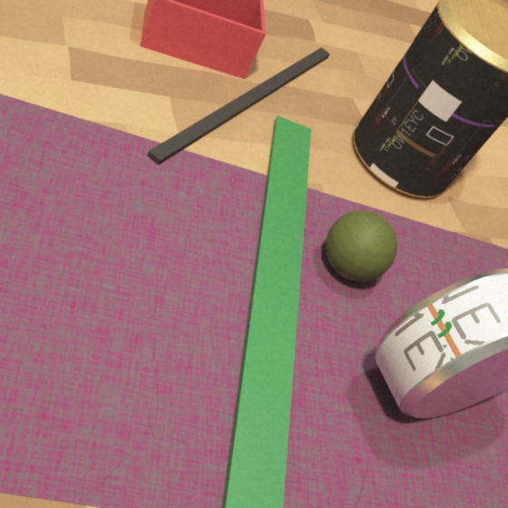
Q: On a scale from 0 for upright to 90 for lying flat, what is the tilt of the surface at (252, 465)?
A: 90 deg
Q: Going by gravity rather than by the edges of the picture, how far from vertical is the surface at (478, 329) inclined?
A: 51 deg
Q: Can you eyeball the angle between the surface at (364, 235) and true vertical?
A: 55 deg
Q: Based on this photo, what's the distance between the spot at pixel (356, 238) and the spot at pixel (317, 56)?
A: 0.205 m
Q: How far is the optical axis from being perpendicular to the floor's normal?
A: 45 deg
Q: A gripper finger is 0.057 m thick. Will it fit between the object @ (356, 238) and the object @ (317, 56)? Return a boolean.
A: true
